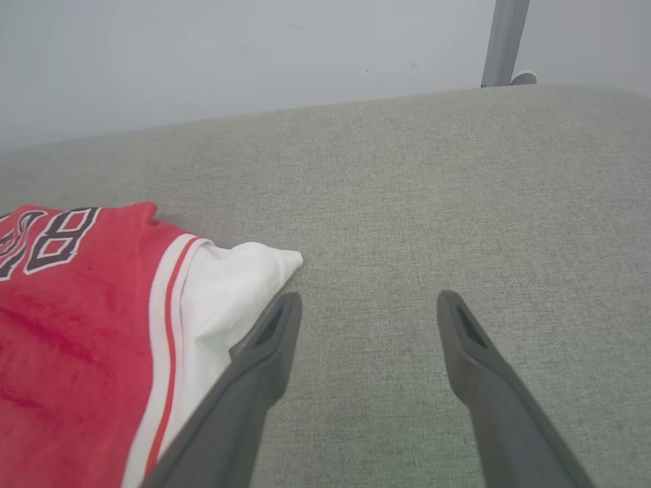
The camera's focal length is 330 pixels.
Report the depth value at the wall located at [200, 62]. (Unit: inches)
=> Maybe 18.9 in.
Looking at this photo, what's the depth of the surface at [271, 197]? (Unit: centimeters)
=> That's 26.7 cm.
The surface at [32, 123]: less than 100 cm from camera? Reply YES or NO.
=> YES
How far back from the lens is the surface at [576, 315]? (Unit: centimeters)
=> Maybe 17.4 cm.
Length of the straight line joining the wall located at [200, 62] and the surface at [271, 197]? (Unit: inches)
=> About 13.0 in.
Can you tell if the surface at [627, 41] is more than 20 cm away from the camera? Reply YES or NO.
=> YES
